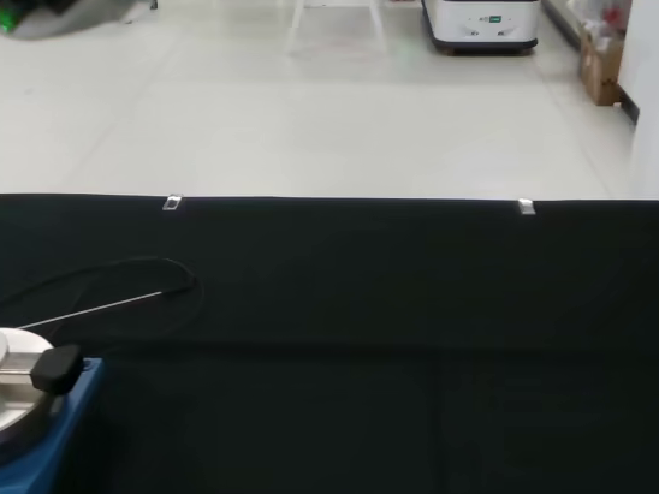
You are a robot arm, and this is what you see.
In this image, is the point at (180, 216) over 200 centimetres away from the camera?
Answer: no
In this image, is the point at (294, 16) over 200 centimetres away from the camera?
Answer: yes
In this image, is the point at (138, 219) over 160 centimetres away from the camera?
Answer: no
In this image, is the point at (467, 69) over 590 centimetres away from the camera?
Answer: no
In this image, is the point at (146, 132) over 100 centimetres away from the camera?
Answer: yes
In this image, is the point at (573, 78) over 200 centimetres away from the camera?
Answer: yes
